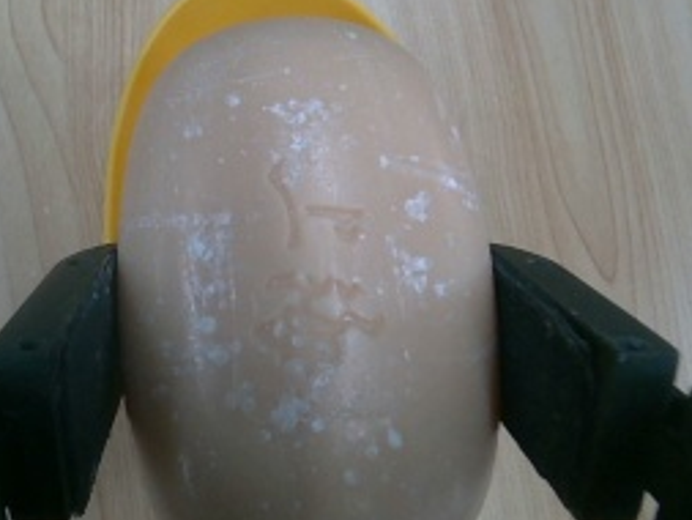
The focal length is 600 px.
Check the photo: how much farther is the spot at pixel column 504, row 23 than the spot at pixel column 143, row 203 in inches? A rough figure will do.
5
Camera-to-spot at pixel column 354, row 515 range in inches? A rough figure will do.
3
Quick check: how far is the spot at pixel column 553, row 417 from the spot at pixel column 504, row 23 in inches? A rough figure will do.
6
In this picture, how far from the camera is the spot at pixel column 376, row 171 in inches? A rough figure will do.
3
